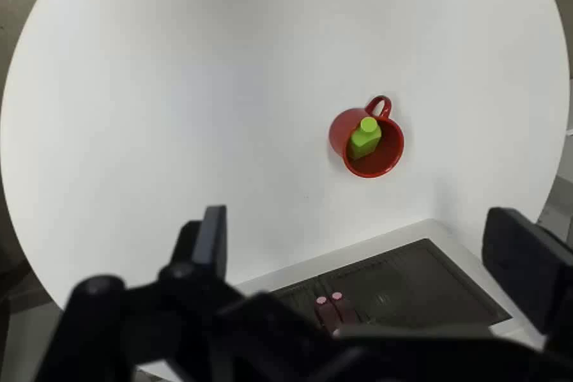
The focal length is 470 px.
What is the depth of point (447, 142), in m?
0.743
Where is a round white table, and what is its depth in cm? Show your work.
Location: (173, 102)
Opposite edges: (1, 132), (566, 62)
Size in pixels = √((566 − 1)² + (132 − 62)²) = 569 px
True size ≈ 83.3 cm
Depth = focal length × true size ÷ size in pixels = 470 × 83.3 ÷ 569 = 68.8 cm
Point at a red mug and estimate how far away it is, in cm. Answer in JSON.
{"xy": [391, 150], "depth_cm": 66.3}
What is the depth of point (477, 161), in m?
0.764
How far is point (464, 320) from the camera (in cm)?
60.9
